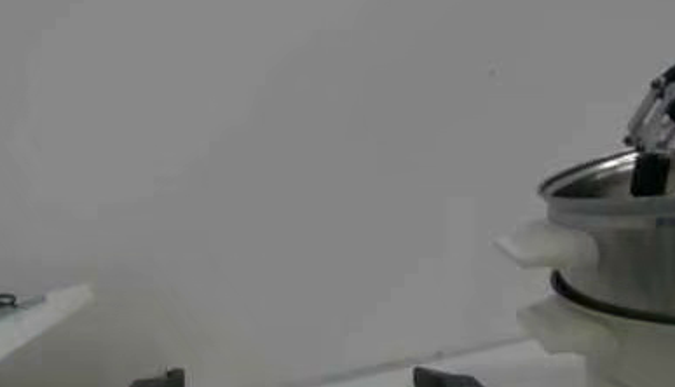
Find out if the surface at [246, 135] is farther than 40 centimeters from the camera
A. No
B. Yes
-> B.
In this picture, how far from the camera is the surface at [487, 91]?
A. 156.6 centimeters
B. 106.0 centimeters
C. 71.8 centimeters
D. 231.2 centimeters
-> C.
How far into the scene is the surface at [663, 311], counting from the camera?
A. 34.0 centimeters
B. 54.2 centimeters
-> A.
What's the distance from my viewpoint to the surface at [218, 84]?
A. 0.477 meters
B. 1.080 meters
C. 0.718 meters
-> C.
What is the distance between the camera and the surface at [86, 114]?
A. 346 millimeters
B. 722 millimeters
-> B.
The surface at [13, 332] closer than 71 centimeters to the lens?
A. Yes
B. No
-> A.
